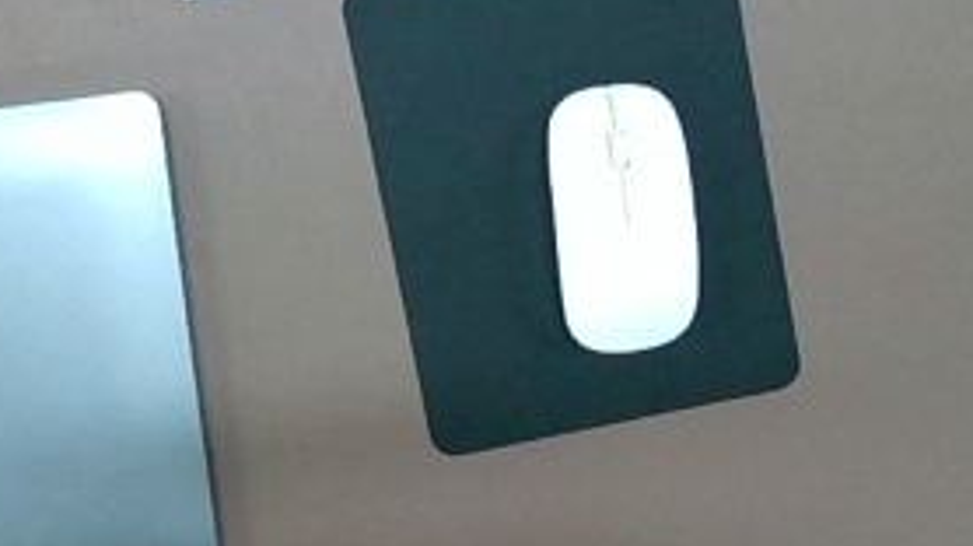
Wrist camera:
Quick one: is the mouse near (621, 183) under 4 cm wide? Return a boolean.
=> False
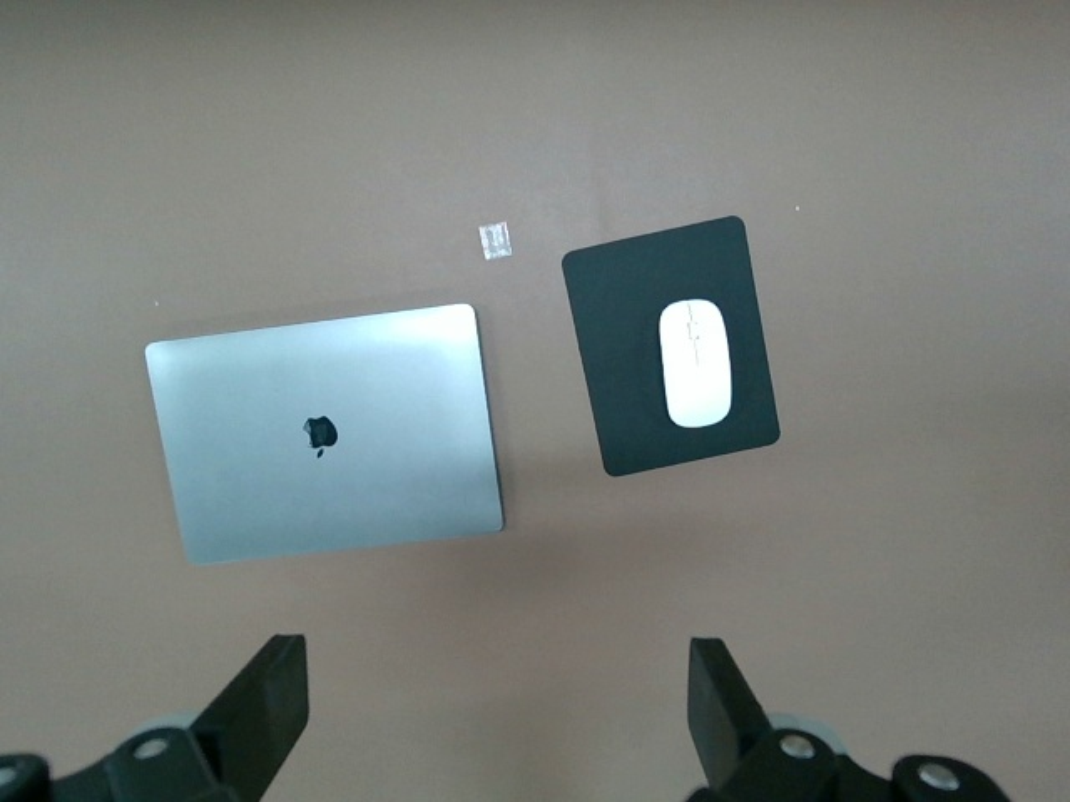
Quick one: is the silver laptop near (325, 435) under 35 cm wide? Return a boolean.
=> True
